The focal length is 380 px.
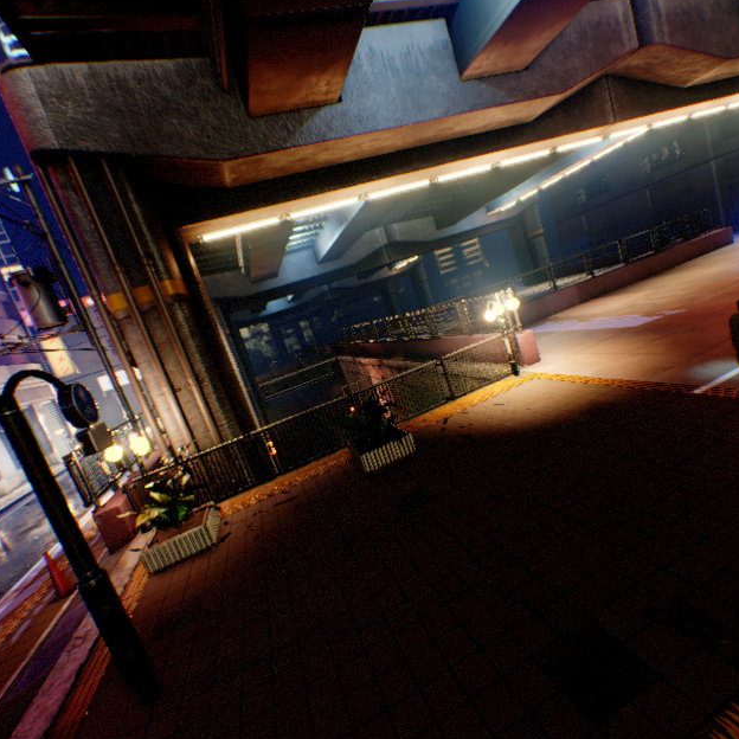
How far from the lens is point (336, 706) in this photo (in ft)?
9.98

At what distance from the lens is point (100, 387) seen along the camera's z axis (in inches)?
1458

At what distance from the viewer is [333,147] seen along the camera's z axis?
358 inches

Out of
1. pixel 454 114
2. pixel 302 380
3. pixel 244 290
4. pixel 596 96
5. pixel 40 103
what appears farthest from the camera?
pixel 302 380

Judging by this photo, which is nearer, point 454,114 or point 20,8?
point 20,8

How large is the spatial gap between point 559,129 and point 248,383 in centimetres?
2539

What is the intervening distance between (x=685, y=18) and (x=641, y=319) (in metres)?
9.42

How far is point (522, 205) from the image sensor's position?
36.0 meters

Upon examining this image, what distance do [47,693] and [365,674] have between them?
149 inches

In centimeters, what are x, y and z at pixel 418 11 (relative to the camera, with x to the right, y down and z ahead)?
(116, -848, 903)

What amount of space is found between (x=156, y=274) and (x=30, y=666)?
6.86m

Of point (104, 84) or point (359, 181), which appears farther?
point (359, 181)

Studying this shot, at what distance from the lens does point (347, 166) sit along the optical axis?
1032 cm

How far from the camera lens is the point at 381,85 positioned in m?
9.03

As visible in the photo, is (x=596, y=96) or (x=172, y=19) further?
(x=596, y=96)

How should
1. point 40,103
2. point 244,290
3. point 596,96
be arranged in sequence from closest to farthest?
point 40,103 → point 596,96 → point 244,290

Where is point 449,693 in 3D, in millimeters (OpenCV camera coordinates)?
(606, 2458, 2852)

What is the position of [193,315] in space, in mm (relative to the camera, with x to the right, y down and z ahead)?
(-4155, -1266, 8988)

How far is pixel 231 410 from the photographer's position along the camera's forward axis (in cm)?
930

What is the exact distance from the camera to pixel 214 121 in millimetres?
8022

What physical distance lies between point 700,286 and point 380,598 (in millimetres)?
15819

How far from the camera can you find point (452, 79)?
956 centimetres

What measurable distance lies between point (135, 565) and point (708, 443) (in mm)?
8853
